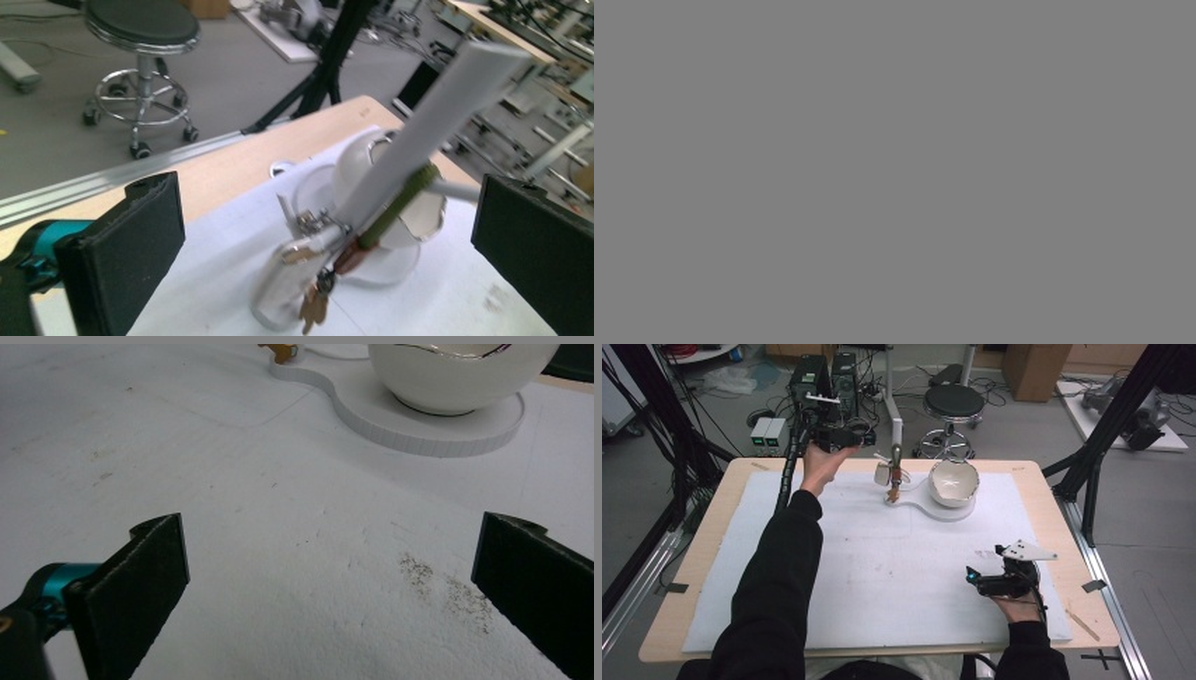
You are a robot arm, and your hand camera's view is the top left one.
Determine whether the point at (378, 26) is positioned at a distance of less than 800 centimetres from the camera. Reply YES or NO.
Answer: YES.
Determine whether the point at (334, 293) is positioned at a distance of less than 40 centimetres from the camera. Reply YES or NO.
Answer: YES.
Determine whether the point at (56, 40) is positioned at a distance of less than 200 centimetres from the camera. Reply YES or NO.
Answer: YES.
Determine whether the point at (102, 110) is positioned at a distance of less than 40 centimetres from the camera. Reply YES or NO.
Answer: NO.
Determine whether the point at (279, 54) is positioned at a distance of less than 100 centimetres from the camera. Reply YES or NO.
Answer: NO.
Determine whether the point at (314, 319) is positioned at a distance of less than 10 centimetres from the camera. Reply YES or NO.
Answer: NO.
